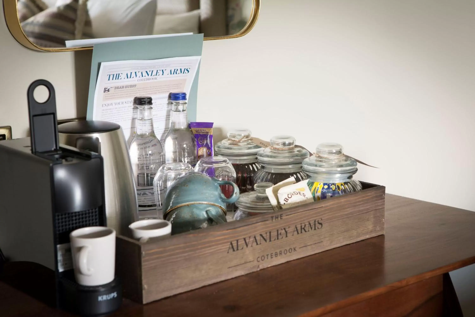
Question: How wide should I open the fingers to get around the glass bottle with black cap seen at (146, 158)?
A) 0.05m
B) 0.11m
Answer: A

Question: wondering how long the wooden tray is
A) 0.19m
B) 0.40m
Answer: B

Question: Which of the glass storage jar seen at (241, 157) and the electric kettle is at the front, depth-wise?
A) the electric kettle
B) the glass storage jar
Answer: A

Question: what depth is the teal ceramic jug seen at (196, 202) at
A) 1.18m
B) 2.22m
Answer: A

